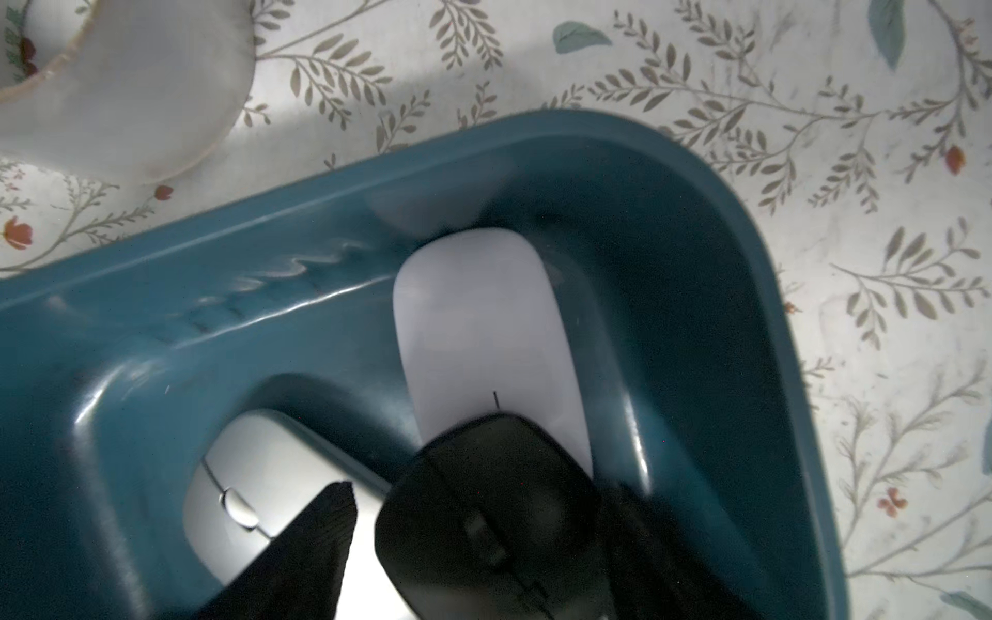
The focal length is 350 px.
Q1. fingers to the black mouse at (487, 543) how far
No need to be exact.
A1. 1 centimeter

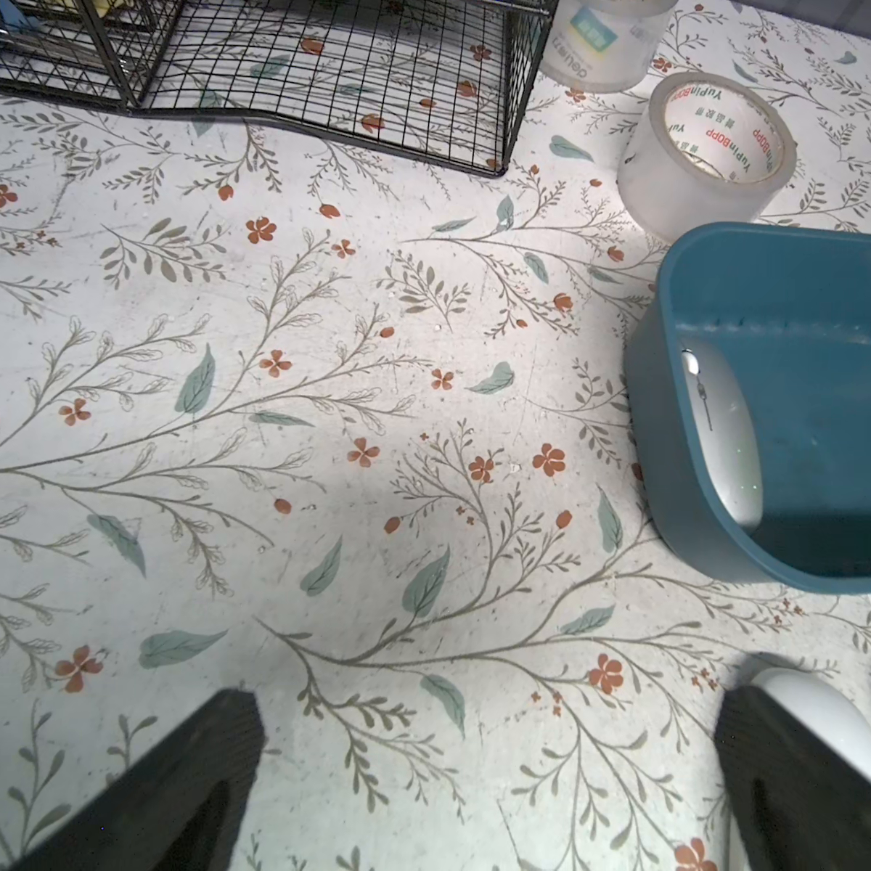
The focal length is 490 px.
Q2. fingers to the white mouse at (804, 694) how far
1: 19 centimeters
2: 10 centimeters
3: 36 centimeters
A2. 1

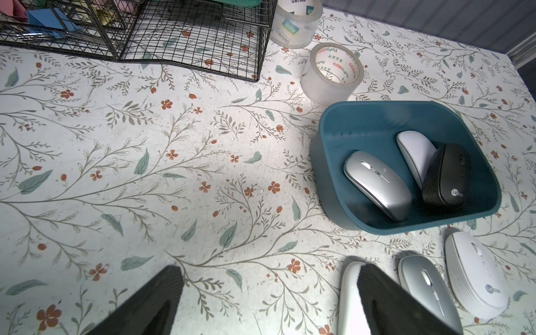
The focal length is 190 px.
Q3. fingers to the white mouse at (417, 149) how far
1: 142 centimeters
2: 68 centimeters
3: 295 centimeters
4: 33 centimeters
A3. 4

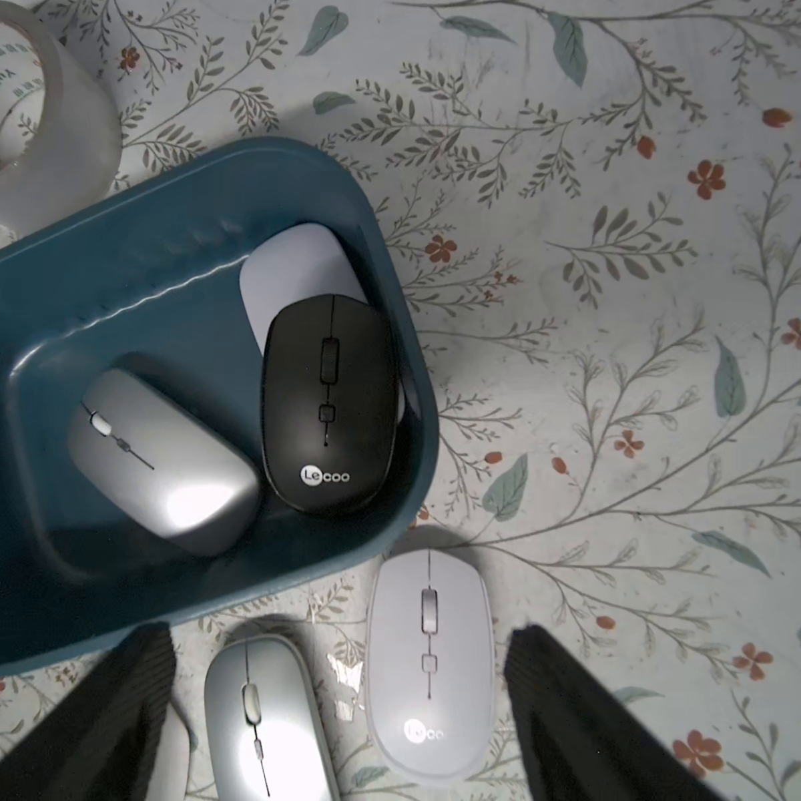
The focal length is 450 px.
Q4. fingers to the grey mouse at (160, 465) how far
1: 4 centimeters
2: 16 centimeters
3: 7 centimeters
A4. 2

